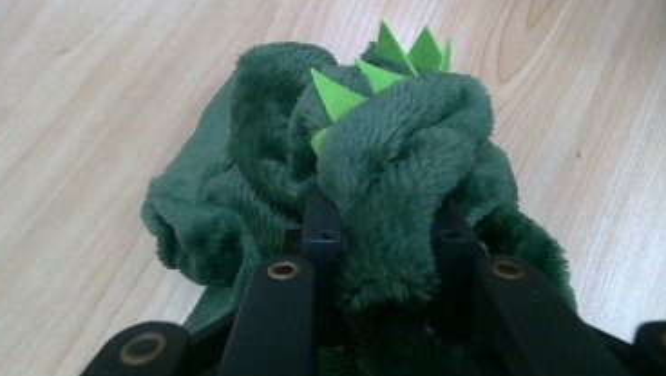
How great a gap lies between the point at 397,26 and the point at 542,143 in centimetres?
10.1

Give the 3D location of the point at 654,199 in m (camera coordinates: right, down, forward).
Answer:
(0.162, 0.006, 0.196)

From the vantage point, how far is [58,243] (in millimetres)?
197

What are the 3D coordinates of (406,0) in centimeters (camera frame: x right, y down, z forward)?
(4.2, -10.7, 22.3)

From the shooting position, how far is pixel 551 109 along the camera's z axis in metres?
0.207

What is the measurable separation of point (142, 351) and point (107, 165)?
6.95 inches

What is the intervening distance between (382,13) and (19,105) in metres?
0.207

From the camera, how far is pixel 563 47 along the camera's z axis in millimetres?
215

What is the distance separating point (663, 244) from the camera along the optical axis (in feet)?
0.628

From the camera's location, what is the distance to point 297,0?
22.4cm

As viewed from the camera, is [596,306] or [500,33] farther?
[500,33]

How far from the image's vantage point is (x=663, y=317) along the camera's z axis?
0.184 metres

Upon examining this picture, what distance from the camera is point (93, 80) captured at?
216mm

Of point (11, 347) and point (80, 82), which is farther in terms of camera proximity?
point (80, 82)

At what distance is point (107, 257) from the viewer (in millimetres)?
195

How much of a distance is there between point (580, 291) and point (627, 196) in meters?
0.056
